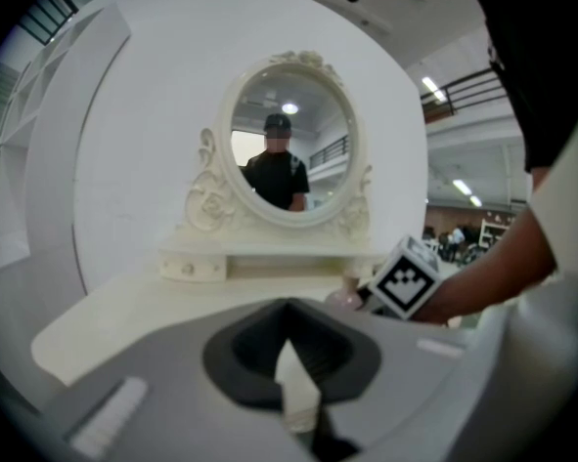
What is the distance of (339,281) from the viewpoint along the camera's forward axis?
1.411 ft

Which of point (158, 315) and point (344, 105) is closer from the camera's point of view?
point (158, 315)

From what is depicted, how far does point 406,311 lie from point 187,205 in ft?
1.70

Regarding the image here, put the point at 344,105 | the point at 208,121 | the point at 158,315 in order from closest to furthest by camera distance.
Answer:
the point at 158,315, the point at 208,121, the point at 344,105

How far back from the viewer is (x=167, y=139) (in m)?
0.33

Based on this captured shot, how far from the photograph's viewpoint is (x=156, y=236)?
1.222 feet

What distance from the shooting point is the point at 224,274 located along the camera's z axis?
335 mm

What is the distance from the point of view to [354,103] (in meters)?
0.45

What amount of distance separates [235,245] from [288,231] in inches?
6.77

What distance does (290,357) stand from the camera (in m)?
0.17

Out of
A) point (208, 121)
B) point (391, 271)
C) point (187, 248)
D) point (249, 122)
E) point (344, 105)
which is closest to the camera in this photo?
point (391, 271)

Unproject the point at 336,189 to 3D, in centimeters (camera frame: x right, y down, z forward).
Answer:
(18.0, -15.3, 52.7)

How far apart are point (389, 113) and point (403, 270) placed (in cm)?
82.0

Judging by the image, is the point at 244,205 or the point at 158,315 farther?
the point at 244,205

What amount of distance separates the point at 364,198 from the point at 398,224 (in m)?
0.28

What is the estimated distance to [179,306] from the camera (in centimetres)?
22.6

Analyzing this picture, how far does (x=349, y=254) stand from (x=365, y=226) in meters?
0.22

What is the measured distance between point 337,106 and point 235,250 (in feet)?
2.20

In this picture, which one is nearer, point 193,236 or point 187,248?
point 187,248

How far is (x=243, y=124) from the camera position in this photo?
40.0 centimetres

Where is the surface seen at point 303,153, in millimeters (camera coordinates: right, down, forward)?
(54, -278, 491)

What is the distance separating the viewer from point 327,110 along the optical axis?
1.570 ft

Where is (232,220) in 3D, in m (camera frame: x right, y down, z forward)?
(-0.169, -0.032, 0.420)
